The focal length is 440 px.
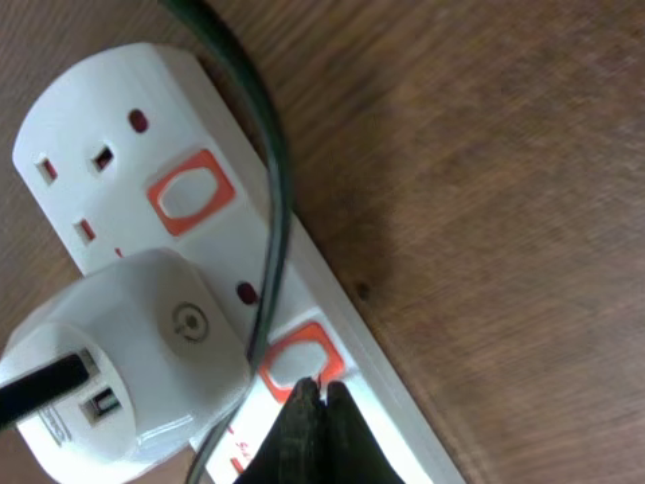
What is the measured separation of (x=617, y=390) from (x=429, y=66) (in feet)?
0.326

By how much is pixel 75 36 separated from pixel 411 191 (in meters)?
0.136

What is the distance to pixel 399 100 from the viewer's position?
120mm

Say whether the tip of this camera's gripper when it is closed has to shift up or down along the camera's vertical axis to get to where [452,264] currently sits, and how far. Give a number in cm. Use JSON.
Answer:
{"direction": "up", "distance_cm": 2.8}

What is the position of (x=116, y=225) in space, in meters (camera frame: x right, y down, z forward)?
(-0.062, -0.005, 0.131)

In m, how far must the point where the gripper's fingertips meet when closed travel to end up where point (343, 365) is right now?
0.022

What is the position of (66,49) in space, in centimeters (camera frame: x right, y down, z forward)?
(-9.6, -7.2, 16.3)

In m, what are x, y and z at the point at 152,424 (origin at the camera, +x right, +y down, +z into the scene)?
(-0.038, 0.041, 0.097)

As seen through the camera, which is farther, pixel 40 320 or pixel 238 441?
pixel 238 441

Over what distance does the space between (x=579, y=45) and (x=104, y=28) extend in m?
0.151

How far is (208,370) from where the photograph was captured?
104 mm

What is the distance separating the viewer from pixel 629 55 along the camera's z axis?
9.8 cm

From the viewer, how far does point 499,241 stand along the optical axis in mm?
118

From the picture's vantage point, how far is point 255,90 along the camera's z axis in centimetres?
13.2

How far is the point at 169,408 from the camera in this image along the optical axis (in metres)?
0.097

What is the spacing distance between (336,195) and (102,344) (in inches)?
2.89

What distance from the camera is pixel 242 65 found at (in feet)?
0.436

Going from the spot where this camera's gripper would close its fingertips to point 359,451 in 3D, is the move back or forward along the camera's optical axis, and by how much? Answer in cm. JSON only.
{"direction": "back", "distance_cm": 3.3}

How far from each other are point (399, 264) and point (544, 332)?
4.3 centimetres

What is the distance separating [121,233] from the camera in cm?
13.1

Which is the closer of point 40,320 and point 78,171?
point 40,320

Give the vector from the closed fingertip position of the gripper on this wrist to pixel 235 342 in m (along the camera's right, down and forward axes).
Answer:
(-0.023, -0.008, 0.019)

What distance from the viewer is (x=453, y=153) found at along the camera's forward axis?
117mm

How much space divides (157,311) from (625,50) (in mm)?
123
